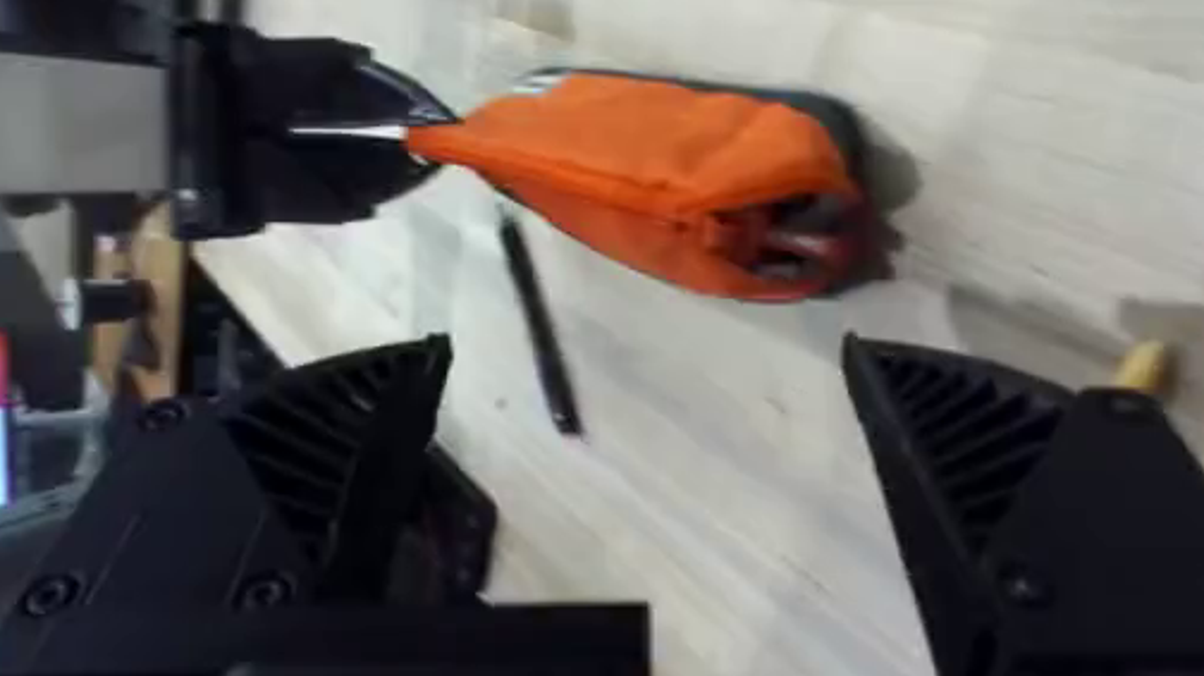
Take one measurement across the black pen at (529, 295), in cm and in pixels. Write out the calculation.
Physical size ≈ 13.5 cm
Edges: (506, 212), (569, 433)
Apparent size = √((569 - 506)² + (433 - 212)²) = 230 px
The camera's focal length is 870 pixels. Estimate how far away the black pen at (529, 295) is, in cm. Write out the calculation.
Depth = focal length · physical size / apparent size = 870 · 13.5 / 230 = 51.1 cm
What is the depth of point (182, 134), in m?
0.398
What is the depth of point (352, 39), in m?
0.667
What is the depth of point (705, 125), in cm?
31.8
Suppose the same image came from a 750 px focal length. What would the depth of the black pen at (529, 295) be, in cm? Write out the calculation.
Depth = focal length · physical size / apparent size = 750 · 13.5 / 230 = 44.0 cm
